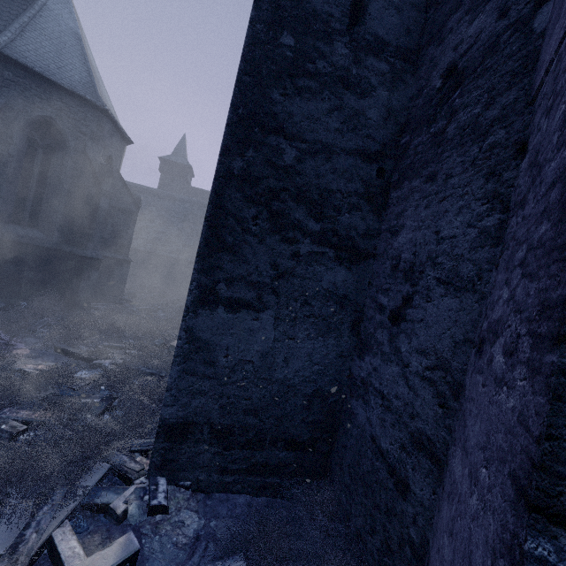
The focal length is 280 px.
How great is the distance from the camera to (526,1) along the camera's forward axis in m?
2.47

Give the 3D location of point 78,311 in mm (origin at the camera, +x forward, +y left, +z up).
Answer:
(9594, 6940, -974)

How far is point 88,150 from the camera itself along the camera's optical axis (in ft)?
33.0

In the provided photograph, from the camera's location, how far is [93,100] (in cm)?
992

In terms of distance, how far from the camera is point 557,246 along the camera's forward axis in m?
1.11

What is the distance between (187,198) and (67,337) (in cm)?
2387

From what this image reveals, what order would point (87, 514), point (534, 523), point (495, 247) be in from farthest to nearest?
point (87, 514) > point (495, 247) > point (534, 523)

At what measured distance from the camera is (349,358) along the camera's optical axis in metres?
4.08

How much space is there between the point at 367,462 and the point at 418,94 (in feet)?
15.8

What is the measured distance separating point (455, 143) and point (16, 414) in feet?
22.3

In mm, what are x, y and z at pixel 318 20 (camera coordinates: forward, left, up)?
(3850, -487, 3567)

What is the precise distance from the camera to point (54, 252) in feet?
31.9

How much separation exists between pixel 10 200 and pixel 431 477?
41.2ft

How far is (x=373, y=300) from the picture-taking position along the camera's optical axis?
390cm

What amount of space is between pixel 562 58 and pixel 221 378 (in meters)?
4.08

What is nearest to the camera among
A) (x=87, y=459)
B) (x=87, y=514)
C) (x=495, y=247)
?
(x=495, y=247)

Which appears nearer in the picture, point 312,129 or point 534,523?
point 534,523

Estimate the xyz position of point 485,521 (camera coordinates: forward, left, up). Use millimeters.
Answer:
(1162, -833, -979)

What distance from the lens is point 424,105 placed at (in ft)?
12.2

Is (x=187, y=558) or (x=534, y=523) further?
(x=187, y=558)

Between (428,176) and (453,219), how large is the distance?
0.83m

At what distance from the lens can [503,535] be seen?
100cm

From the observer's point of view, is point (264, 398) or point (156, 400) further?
point (156, 400)
